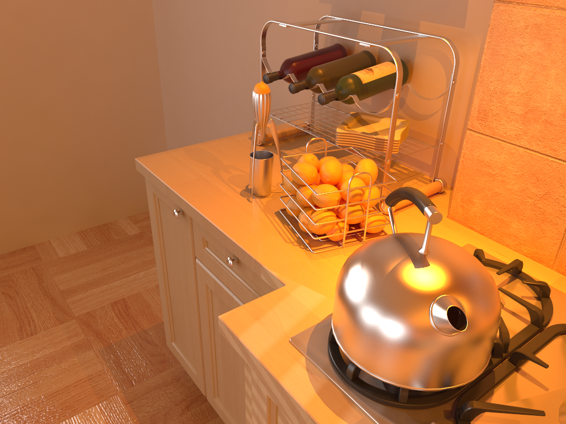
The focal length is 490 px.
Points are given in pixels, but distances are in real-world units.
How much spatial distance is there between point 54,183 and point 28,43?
69 cm

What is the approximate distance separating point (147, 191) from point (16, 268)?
4.39ft

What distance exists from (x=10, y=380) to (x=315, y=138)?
1507 millimetres

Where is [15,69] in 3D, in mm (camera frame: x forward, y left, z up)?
(2214, 1207, 643)

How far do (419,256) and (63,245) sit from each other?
2.34 m

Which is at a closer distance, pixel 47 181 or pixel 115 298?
pixel 115 298

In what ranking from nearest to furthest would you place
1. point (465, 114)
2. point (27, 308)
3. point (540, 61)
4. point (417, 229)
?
point (540, 61) < point (417, 229) < point (465, 114) < point (27, 308)

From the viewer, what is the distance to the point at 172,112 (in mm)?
2638

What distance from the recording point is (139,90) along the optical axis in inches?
102

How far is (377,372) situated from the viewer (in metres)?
0.68

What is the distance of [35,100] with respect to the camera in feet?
7.59

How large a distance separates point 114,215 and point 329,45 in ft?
5.82

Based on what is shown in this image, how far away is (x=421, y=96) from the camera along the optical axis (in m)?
1.25

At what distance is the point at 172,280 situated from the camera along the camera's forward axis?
158 cm

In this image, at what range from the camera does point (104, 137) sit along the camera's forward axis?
259 centimetres

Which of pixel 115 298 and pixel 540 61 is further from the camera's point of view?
pixel 115 298

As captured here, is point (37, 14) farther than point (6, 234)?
No

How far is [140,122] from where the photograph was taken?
268 centimetres

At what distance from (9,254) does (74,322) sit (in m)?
0.71

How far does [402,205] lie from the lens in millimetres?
1182

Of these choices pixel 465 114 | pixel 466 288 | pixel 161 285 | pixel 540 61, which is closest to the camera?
pixel 466 288

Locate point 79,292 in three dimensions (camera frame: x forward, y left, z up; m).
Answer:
(2.26, 0.94, -0.37)

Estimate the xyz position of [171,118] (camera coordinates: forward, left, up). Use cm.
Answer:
(267, 61, 51)
